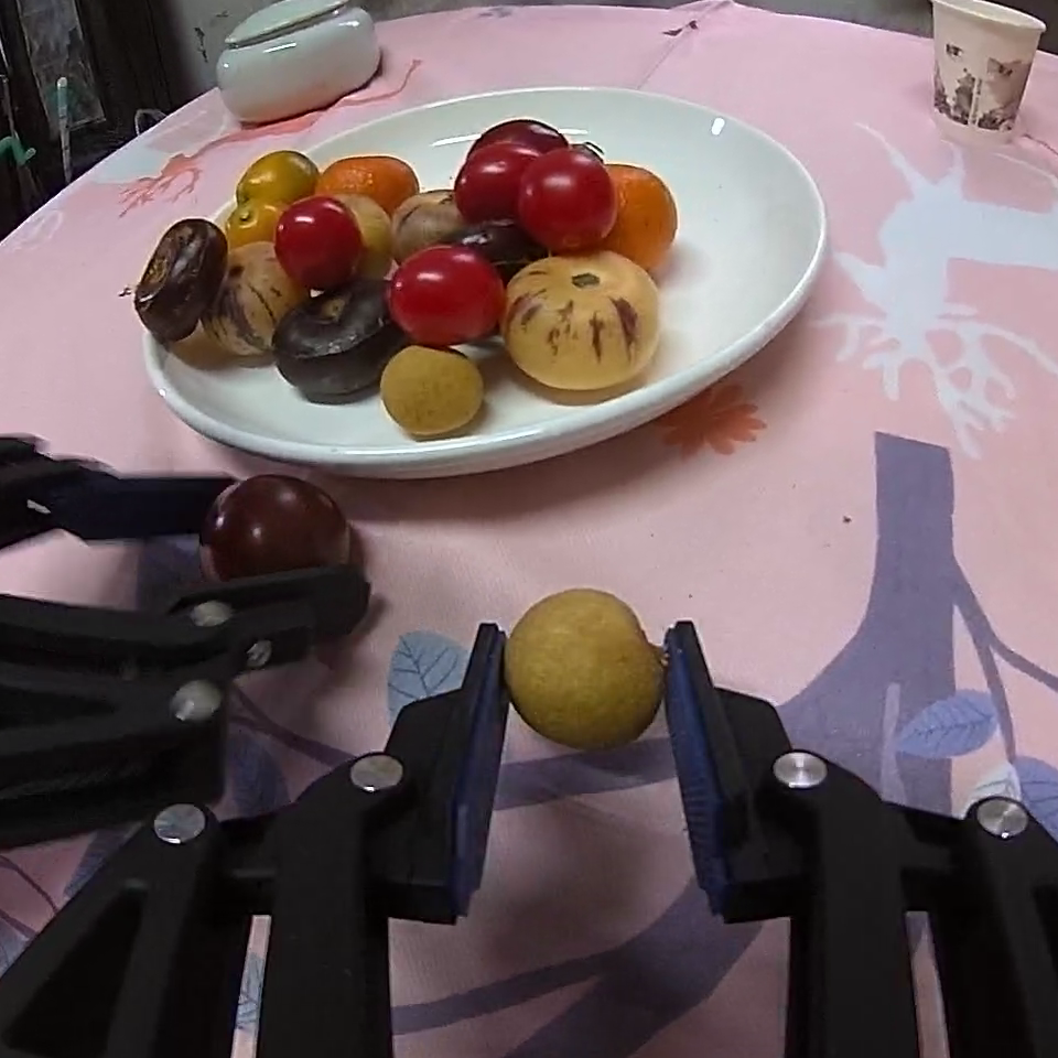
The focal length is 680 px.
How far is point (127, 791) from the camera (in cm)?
7.3
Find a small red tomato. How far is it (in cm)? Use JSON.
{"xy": [443, 298], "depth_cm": 17.0}
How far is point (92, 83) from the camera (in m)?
1.004
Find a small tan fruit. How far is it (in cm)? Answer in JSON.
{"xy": [584, 670], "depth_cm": 10.5}
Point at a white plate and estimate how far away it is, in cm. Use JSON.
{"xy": [749, 248], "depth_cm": 23.3}
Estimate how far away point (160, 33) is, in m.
1.047
